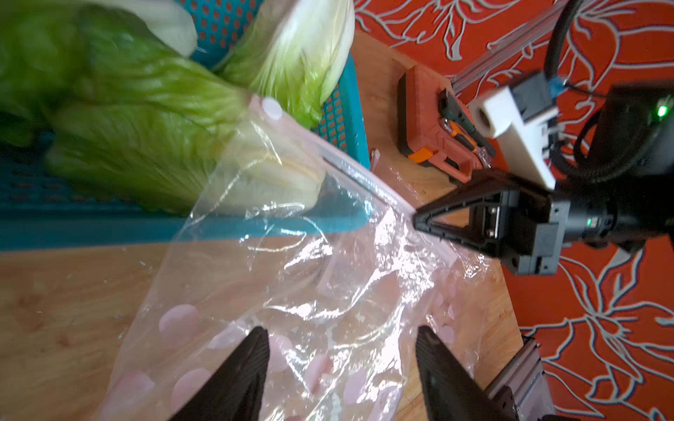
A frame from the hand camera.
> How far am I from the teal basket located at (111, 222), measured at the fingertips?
Roughly 135 mm.
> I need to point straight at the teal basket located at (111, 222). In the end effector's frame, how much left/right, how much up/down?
Left: 125 mm, up: 22 mm.
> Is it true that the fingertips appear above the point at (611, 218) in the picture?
No.
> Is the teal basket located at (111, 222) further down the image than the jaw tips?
No.
